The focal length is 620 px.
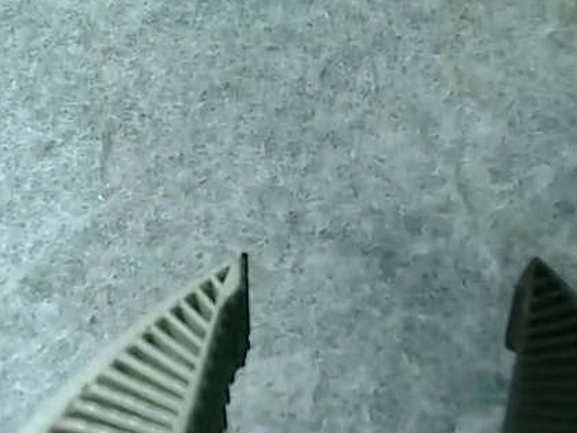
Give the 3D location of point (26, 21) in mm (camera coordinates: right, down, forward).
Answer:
(-92, -69, 223)

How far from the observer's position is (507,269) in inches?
6.87

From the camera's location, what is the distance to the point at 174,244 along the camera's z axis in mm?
196

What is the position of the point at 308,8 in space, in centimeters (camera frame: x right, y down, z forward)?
(0.7, -6.8, 20.2)

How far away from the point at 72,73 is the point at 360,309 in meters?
0.126

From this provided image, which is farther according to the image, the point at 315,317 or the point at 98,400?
the point at 315,317

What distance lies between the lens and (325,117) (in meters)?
0.194

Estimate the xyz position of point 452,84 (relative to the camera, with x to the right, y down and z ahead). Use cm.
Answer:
(5.0, -4.0, 18.6)

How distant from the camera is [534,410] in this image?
92mm

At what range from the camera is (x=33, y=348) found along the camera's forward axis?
19.7 centimetres

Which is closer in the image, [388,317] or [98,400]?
[98,400]

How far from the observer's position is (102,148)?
207 mm

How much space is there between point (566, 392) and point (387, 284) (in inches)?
3.43

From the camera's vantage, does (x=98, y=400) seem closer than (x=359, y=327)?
Yes

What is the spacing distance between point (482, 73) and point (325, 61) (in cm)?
4.9

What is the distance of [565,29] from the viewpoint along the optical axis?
18.1 centimetres

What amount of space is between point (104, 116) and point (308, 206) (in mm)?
76

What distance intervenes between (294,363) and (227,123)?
0.255 feet

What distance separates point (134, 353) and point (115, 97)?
5.12 inches

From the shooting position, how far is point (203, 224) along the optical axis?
195 mm

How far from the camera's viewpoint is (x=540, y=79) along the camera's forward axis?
18.0 cm
